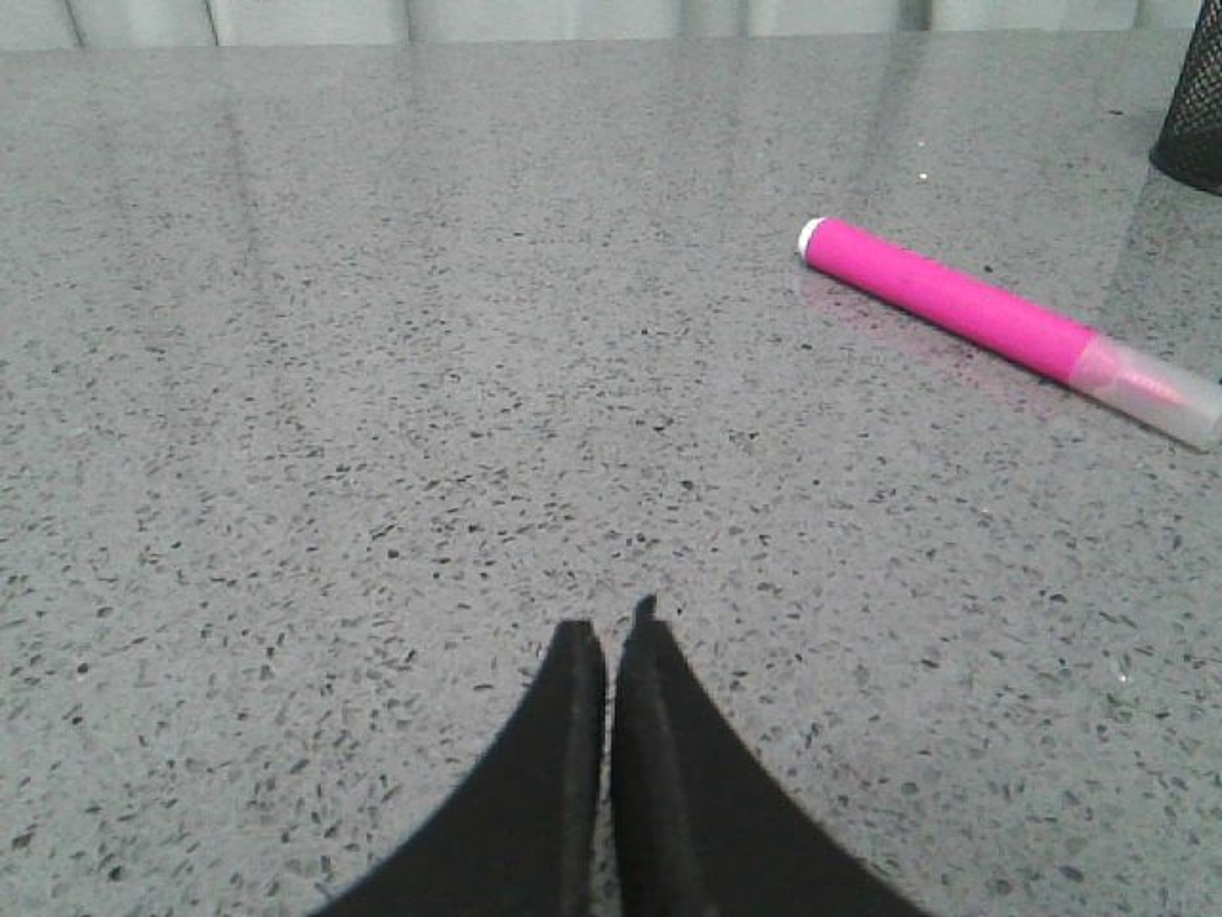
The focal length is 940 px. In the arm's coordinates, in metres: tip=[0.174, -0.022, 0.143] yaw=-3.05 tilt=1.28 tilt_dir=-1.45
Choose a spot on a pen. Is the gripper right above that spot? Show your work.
Pen: pixel (1062, 348)
Going straight down, the gripper lands at: (622, 865)
Error right in the image ≈ 0.116 m
Error up in the image ≈ 0.135 m
Image right, in the arm's axes = (cos(yaw), sin(yaw)) = (cos(-3.05), sin(-3.05)) = (-0.996, -0.091)
Image up, in the arm's axes = (-sin(yaw), cos(yaw)) = (0.091, -0.996)
Move = error right × image right + error up × image up = 0.116 × (-0.996, -0.091) + 0.135 × (0.091, -0.996) = (-0.103, -0.145) m
Goal = tip + move = (0.174, -0.022) + (-0.103, -0.145) = (0.071, -0.167) m
Length of the move = √((-0.103)² + (-0.145)²) = 0.178 m
Lined up (within 0.02 m)? 0.178 ≥ 0.02, so no
